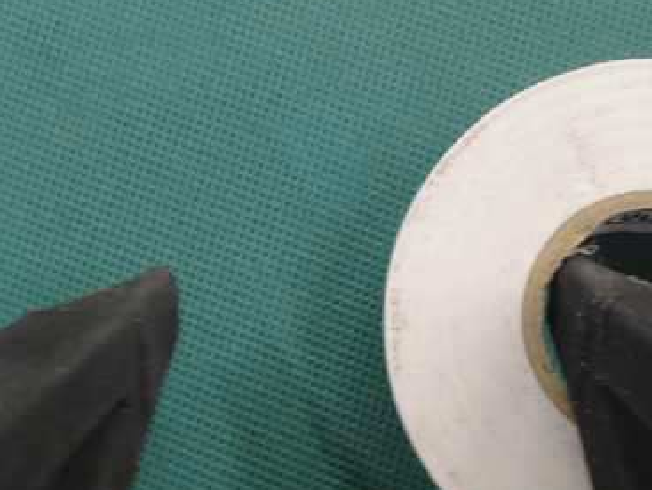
The surface at 105,59 is how far from the camera?
Roughly 18.6 centimeters
The surface at 526,304 is how far from the camera?
Roughly 15.4 centimeters
The surface at 487,229 is how far from the camera?
Roughly 15.6 centimeters
